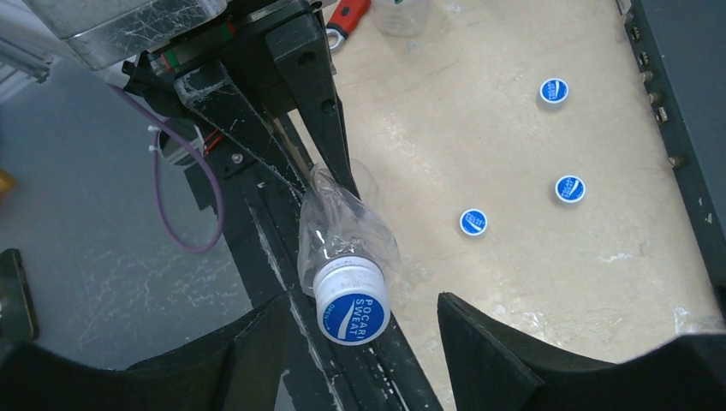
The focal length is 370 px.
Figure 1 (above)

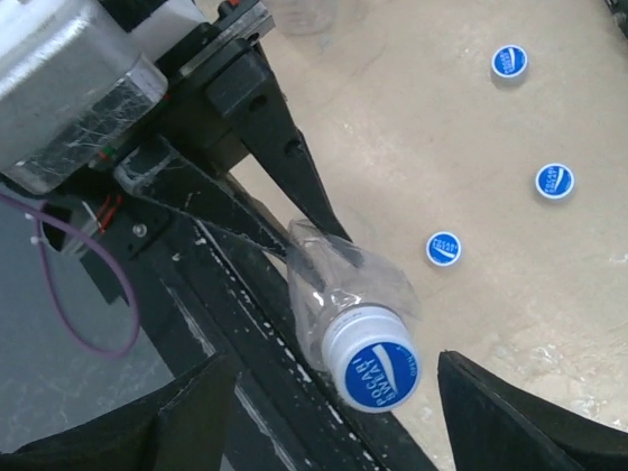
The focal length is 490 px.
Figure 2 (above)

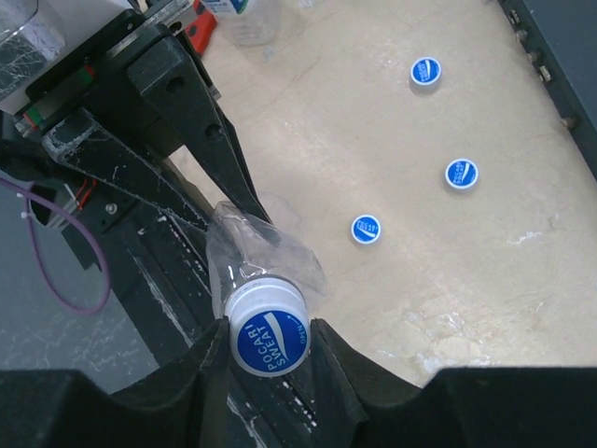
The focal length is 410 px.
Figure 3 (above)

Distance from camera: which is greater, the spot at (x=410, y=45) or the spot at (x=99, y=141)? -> The spot at (x=410, y=45)
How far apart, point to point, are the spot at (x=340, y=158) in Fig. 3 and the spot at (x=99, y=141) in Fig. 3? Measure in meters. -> Around 0.31 metres
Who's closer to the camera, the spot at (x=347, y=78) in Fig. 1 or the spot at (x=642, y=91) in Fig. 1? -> The spot at (x=642, y=91) in Fig. 1
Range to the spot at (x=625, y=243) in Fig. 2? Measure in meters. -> Around 0.37 metres
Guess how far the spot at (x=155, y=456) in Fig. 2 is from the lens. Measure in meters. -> Around 0.08 metres
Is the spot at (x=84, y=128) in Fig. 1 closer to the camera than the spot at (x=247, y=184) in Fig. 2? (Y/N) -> N
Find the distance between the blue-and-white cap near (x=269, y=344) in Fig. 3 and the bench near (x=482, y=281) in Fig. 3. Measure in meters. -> Around 0.31 metres
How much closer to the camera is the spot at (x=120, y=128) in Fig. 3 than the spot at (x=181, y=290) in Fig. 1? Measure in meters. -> 0.31 metres
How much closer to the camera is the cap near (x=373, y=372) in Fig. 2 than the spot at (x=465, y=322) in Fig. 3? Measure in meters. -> 0.23 metres
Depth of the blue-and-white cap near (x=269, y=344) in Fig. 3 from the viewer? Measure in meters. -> Around 0.14 metres
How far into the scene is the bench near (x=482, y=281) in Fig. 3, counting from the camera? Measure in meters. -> Around 0.39 metres
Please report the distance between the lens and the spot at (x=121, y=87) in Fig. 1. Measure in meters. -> Around 0.39 metres
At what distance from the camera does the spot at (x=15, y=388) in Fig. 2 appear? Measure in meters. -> Around 0.56 metres
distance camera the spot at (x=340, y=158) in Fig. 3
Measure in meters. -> Around 0.44 metres
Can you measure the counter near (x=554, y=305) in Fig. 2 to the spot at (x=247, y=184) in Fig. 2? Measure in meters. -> Around 0.30 metres
